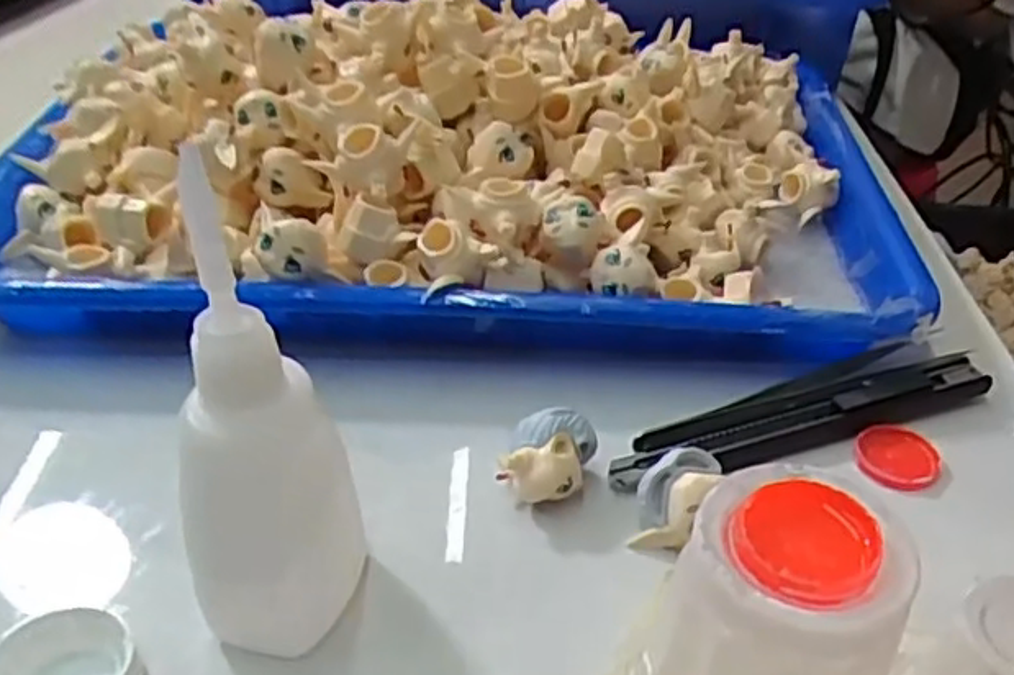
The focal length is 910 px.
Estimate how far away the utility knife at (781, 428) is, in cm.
28.7
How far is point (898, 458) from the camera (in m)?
0.281
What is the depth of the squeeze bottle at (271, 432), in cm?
19.1
